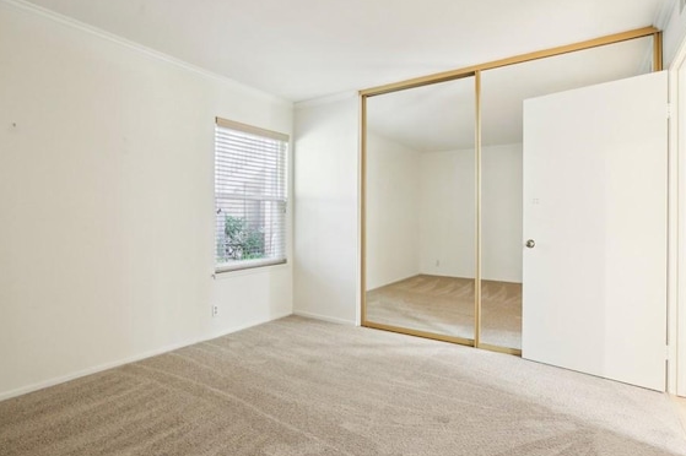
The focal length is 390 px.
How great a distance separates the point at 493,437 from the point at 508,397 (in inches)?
20.3

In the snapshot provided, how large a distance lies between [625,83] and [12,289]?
4.21m

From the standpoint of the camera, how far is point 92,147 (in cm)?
275

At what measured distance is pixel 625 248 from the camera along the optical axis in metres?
2.68

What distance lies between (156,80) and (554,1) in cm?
293

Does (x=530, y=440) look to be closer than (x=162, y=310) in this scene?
Yes

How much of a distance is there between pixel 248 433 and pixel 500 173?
6116 mm

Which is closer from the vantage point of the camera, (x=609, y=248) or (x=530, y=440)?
(x=530, y=440)

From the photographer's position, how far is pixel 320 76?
11.9 ft

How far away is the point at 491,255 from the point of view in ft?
22.7

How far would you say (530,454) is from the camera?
1870 mm

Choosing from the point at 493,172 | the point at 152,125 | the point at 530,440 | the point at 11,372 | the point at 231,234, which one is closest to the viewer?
the point at 530,440

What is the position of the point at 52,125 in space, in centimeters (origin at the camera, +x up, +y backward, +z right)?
(68, -254, -193)

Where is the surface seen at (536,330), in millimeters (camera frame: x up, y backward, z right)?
(-801, -3048, 1514)

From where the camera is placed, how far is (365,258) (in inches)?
164

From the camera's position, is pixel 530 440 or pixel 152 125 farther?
pixel 152 125

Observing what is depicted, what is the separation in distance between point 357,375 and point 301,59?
101 inches

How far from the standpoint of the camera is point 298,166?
4462mm

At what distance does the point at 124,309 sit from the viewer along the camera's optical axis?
2.96 meters

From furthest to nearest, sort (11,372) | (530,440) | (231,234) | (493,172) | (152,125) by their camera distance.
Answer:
1. (493,172)
2. (231,234)
3. (152,125)
4. (11,372)
5. (530,440)

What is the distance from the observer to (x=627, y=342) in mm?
2666

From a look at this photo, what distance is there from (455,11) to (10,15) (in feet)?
9.09

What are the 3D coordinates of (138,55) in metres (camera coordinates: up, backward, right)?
(1.35, -3.00, -1.60)
